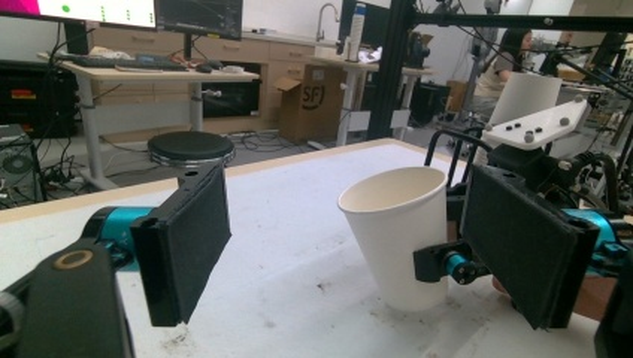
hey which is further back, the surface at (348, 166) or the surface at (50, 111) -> The surface at (50, 111), it's more distant.
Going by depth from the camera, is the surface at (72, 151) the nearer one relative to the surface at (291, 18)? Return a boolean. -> True
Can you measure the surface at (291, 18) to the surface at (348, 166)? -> I get 9.8 feet.
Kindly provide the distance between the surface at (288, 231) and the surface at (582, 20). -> About 3.5 feet, straight-line.
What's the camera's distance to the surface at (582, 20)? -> Looks like 3.0 feet.
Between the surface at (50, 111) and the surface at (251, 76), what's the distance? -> ~4.6 feet
